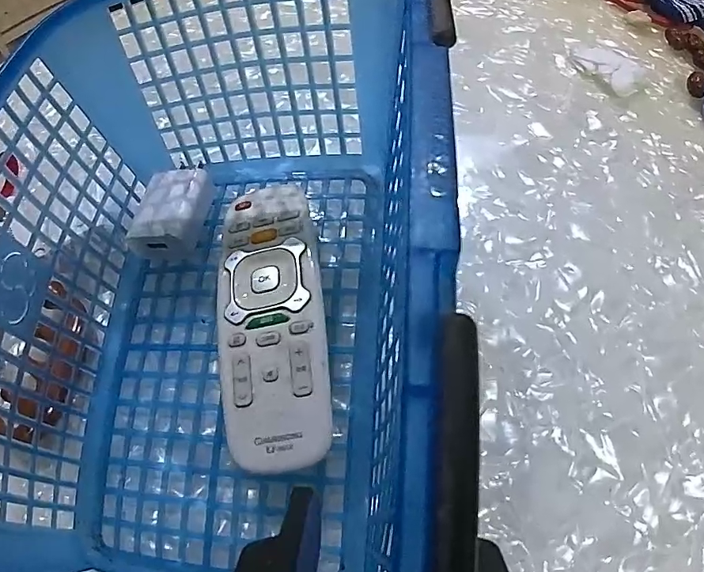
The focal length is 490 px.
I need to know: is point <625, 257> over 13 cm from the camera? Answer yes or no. yes
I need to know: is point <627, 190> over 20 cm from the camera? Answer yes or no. yes
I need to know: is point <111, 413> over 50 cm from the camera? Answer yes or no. no
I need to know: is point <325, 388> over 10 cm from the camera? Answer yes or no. yes
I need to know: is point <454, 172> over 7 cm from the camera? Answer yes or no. yes
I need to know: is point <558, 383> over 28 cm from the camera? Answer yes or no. no
